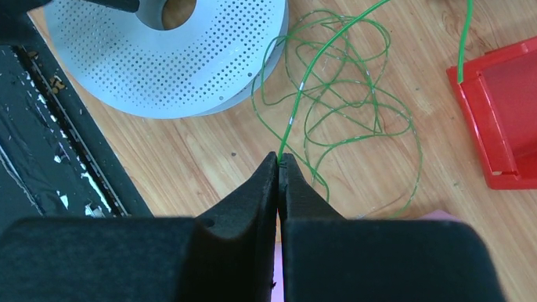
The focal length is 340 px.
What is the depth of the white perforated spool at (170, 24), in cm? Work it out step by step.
Actual size ~ 19.6 cm
Edge pixels: (48, 24), (286, 24)
Apparent size = 286 - 48 = 238 px
Depth = focal length * actual size / apparent size = 340 * 19.6 / 238 = 28.0 cm
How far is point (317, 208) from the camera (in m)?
0.086
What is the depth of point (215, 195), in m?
0.344
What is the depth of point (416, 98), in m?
0.336
